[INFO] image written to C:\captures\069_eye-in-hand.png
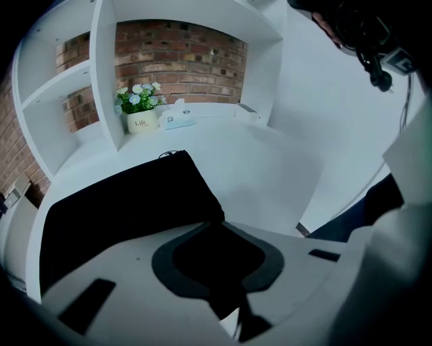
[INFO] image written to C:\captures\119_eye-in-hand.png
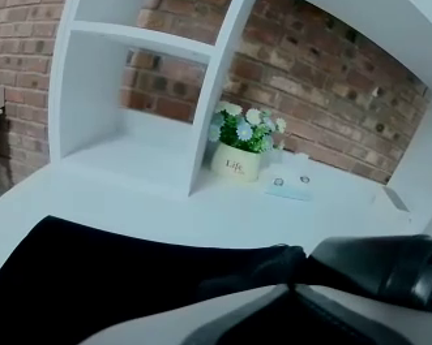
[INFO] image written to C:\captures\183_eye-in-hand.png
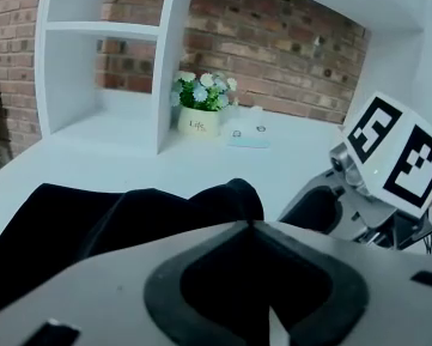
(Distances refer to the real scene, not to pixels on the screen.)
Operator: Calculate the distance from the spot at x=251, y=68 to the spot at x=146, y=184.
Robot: About 20.7in.
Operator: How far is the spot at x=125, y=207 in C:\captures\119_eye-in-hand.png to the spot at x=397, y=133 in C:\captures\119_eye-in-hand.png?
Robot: ~35.5in
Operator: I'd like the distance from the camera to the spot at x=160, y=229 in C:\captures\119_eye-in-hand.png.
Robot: Somewhere near 11.8in.
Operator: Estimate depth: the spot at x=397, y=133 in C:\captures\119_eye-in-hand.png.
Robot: The depth is 21.7in.
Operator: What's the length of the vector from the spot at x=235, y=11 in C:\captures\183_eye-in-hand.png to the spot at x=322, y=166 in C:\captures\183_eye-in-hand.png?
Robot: It's about 23.1in.
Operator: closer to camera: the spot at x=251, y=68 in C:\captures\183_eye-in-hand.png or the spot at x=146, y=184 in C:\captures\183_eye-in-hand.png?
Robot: Going with the spot at x=146, y=184 in C:\captures\183_eye-in-hand.png.
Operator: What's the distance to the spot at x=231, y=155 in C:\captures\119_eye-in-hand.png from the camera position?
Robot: I'd say 18.9in.
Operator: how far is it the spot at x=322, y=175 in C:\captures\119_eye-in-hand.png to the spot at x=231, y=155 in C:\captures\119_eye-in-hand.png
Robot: They're about 12.4in apart.
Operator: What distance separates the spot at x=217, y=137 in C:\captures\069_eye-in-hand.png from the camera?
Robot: 13.0in, roughly.
